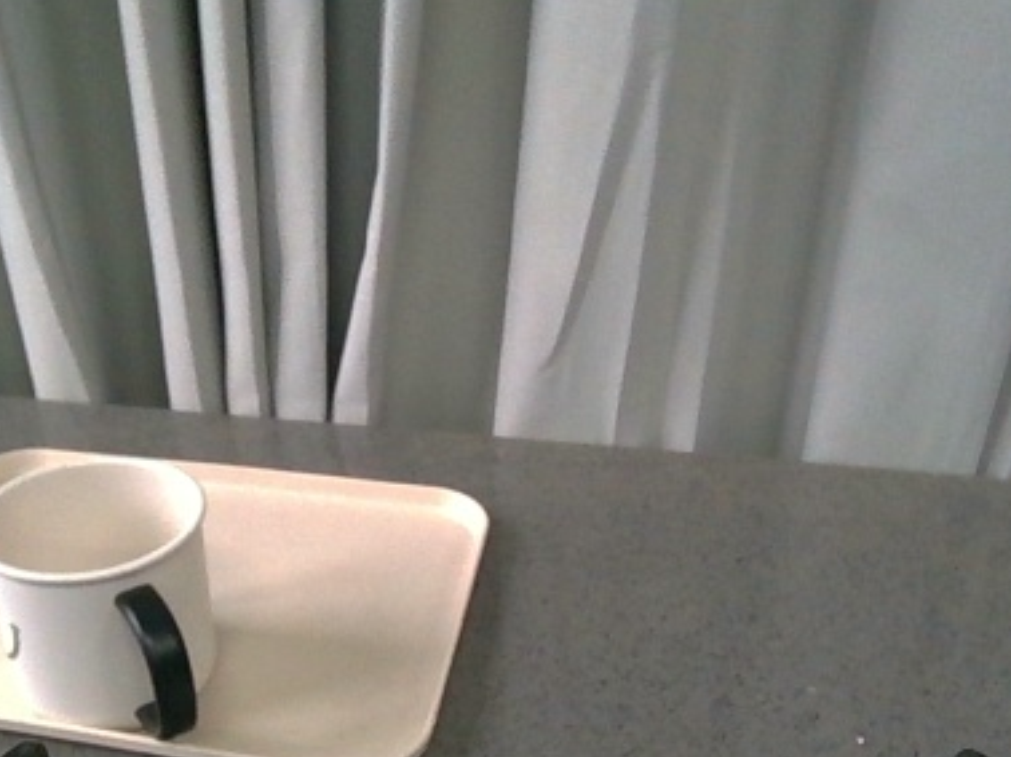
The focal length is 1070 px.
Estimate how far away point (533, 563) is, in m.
0.562
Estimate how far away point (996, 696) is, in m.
0.466
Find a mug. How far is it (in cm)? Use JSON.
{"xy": [108, 632], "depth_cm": 41.7}
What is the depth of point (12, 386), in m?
0.767
